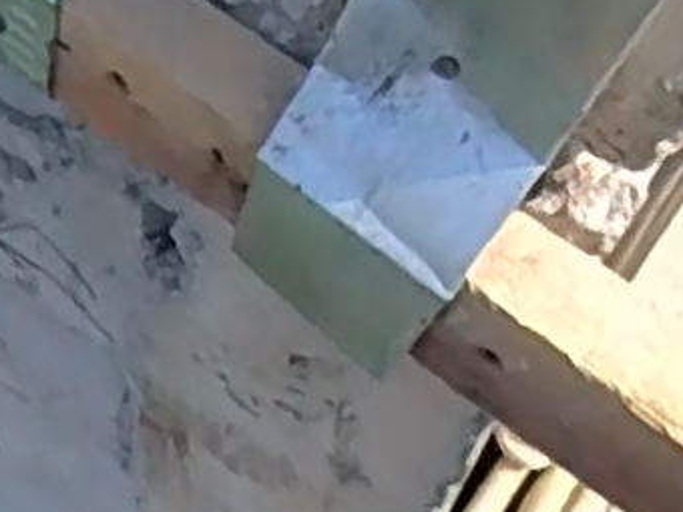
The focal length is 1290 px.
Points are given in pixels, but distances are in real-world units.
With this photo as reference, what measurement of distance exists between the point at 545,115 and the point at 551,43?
0.088 feet

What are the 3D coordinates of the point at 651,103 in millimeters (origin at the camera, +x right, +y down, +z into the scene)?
(79, -39, 341)

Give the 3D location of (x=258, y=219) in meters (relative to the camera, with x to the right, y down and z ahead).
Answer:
(-0.025, -0.011, 0.393)

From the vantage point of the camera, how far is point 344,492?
0.631 meters

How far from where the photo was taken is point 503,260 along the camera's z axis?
14.82 inches

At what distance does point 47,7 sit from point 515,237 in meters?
0.158

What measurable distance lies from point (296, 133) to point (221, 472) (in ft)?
1.259

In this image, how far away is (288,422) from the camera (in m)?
0.611

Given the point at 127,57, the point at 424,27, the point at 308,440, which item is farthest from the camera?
the point at 308,440

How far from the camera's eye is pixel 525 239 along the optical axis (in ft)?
1.245

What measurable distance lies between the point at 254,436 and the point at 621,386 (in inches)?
12.24

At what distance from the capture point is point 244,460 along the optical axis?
685 millimetres

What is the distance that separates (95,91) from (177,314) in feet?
0.620

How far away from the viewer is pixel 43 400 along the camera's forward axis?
35.63 inches

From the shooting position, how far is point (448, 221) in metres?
0.362

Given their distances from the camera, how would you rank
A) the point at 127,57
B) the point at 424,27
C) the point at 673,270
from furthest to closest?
1. the point at 673,270
2. the point at 127,57
3. the point at 424,27

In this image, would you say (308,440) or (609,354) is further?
(308,440)

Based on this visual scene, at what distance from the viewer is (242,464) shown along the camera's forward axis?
68.9 centimetres

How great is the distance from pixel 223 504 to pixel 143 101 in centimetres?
40.5

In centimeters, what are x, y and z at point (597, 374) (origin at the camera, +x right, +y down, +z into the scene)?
(6.9, 3.2, 36.4)

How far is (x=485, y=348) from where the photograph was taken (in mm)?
383

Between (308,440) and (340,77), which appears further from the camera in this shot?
(308,440)

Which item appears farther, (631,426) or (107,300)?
(107,300)
